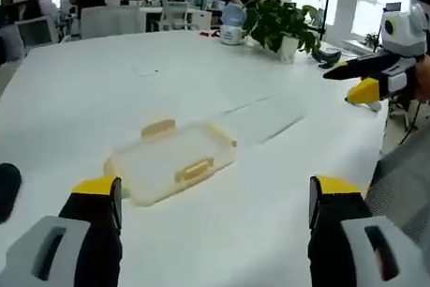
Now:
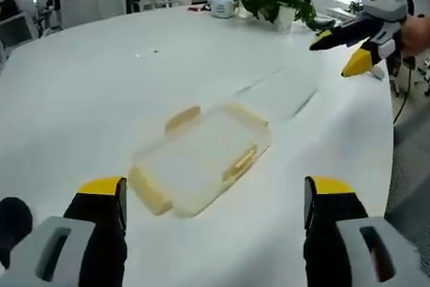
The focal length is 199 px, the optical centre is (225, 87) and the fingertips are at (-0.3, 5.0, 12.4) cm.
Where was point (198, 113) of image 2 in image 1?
[172, 126]
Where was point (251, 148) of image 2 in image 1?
[206, 159]
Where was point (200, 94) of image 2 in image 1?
[183, 111]
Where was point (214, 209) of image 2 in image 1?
[166, 204]
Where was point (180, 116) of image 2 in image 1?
[154, 126]
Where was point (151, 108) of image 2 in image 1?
[138, 117]
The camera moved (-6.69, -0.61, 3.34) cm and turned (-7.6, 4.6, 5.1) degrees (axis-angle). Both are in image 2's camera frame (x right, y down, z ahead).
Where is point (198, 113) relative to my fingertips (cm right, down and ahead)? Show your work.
Match in image 1: (172, 126)
Lens distortion: small
With the camera's turn undone = (172, 126) rotated by (7.6, -4.6, -5.1) degrees = (158, 105)
Parallax in x = 158 - 198 = -40 px
Pixels from centre = 158 - 225 = -67 px
Depth = (focal length · move right - pixels from centre · move ahead) / parallax = (199 · (-6.69) - (-67) · 3.34) / (-40) = (-1331.31 - (-223.78)) / (-40) = -1107.53 / (-40) = 27.7 cm
Right of the camera ≈ -3.8 cm
Down from the camera ≈ 3.8 cm
Offset = (right, down, depth) - fingertips = (-3.8, 3.8, 27.7) - (-0.3, 5.0, 12.4) = (-3.5, -1.2, 15.3) cm
Would closing now pinch that exact spot? no
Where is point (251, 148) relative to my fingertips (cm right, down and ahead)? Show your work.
Match in image 1: (206, 159)
Lens distortion: small
With the camera's turn undone = (206, 159) rotated by (7.6, -4.6, -5.1) degrees = (196, 133)
Parallax in x = 196 - 251 = -55 px
Pixels from centre = 196 - 225 = -29 px
Depth = (focal length · move right - pixels from centre · move ahead) / parallax = (199 · (-6.69) - (-29) · 3.34) / (-55) = (-1331.31 - (-96.86)) / (-55) = -1234.45 / (-55) = 22.4 cm
Right of the camera ≈ 3.1 cm
Down from the camera ≈ 7.2 cm
Offset = (right, down, depth) - fingertips = (3.1, 7.2, 22.4) - (-0.3, 5.0, 12.4) = (3.4, 2.2, 10.0) cm
Would closing now pinch that exact spot? no
